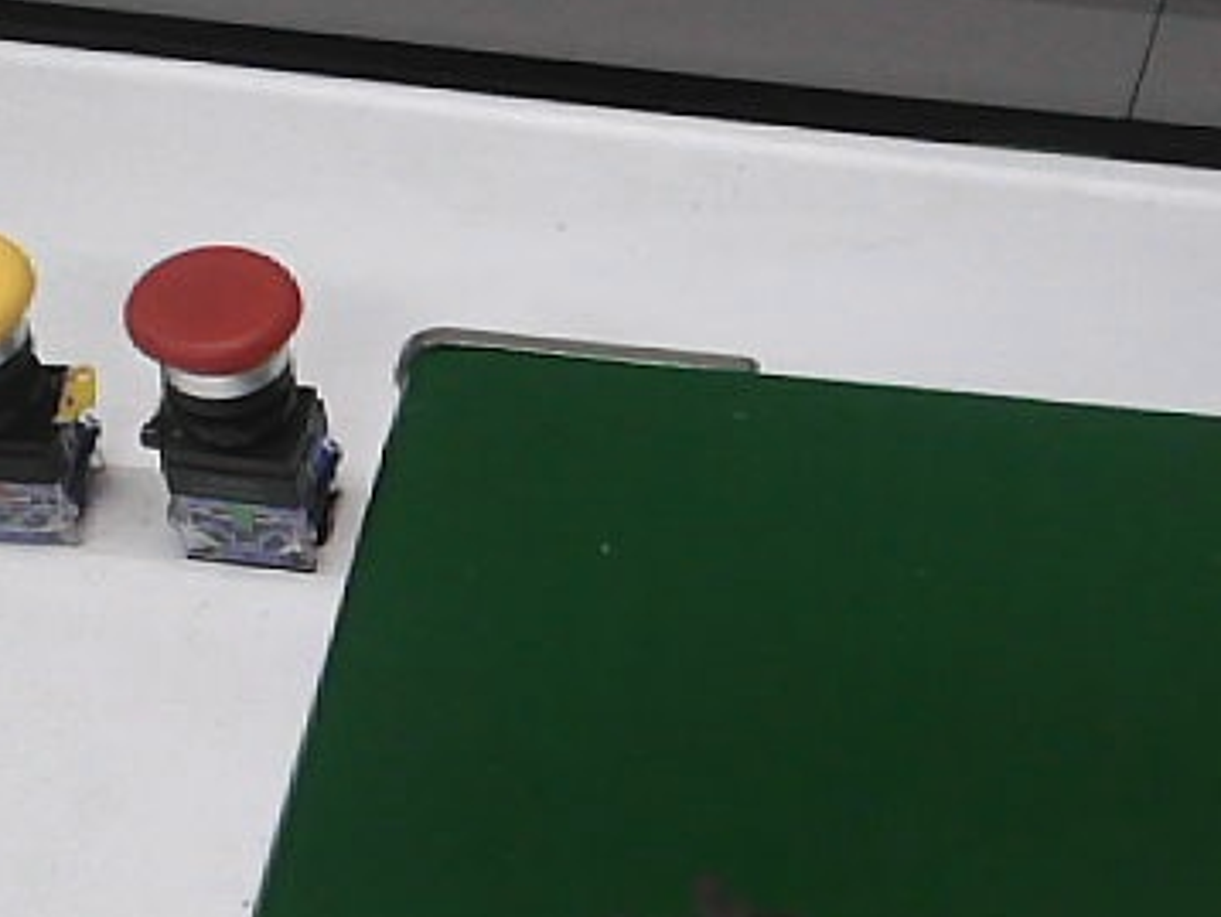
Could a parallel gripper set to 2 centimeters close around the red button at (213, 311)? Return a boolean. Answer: False
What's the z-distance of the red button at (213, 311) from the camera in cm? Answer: From the lens, the red button at (213, 311) is about 36.8 centimeters away.
